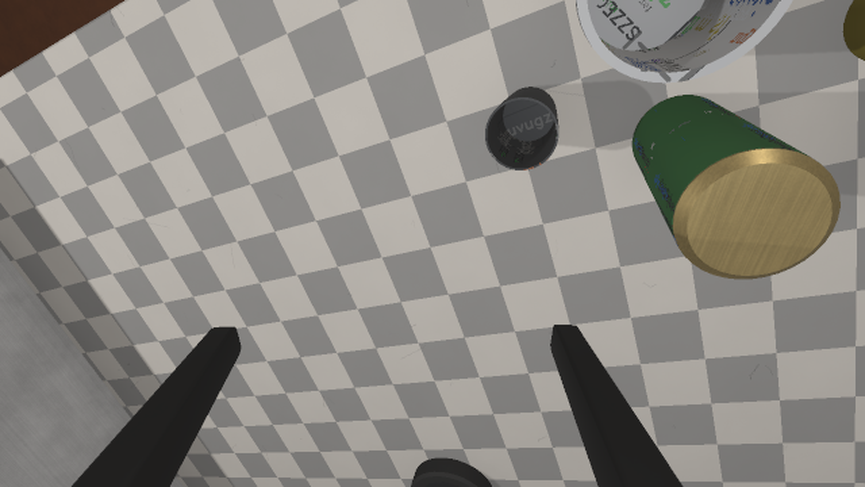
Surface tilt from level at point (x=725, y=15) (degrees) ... 88
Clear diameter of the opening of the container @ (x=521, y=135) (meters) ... 0.04
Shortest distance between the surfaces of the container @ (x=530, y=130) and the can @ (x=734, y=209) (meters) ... 0.05
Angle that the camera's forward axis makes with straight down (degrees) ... 31
